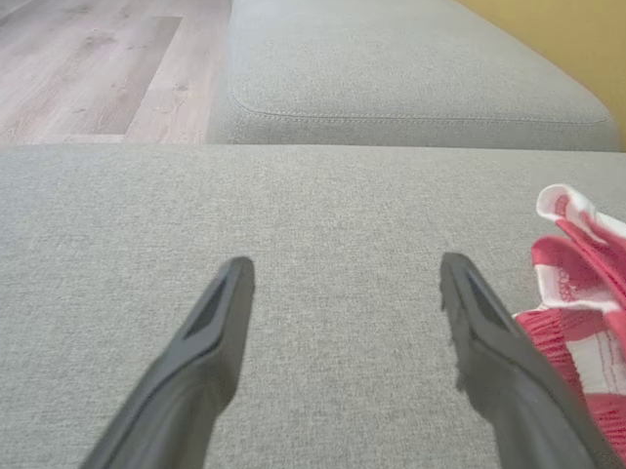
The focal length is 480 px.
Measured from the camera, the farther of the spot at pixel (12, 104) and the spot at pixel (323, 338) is the spot at pixel (12, 104).
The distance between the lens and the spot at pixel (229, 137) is 59.8 cm.
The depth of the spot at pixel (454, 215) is 32.0 cm.
